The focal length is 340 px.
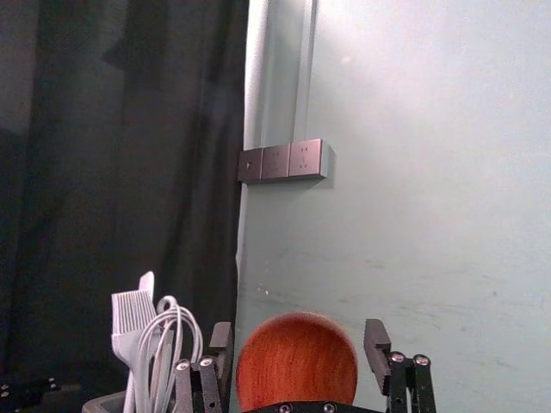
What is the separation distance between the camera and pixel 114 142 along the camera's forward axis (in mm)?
786

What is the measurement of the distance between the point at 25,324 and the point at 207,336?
394 mm

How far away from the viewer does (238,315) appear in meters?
0.916

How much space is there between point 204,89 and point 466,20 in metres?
0.627

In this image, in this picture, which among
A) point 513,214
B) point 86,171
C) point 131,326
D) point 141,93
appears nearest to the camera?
point 131,326

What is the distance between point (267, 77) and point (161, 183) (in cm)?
42.8

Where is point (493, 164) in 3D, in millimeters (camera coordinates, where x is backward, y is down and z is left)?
(-606, -77, -395)

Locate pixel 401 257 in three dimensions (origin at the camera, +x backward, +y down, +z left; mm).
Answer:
(-681, 102, -256)

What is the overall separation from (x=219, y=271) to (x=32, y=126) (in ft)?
1.726

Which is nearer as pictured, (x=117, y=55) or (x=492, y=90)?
(x=492, y=90)

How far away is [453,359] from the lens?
0.601 meters

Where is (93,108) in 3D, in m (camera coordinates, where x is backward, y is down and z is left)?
(-0.756, -0.221, 0.407)

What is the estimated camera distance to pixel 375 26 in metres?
0.781

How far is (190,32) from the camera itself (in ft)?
2.967

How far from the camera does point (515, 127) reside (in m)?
0.594

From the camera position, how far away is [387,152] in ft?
2.390

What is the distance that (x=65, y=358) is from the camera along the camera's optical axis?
0.714 meters

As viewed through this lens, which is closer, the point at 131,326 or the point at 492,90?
the point at 131,326

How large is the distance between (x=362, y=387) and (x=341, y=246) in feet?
0.959

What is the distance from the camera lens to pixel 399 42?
2.436ft

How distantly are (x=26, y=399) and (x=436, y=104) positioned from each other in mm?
782

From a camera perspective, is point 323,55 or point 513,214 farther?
point 323,55

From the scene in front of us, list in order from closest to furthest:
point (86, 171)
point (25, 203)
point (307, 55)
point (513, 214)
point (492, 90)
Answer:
1. point (513, 214)
2. point (492, 90)
3. point (25, 203)
4. point (86, 171)
5. point (307, 55)
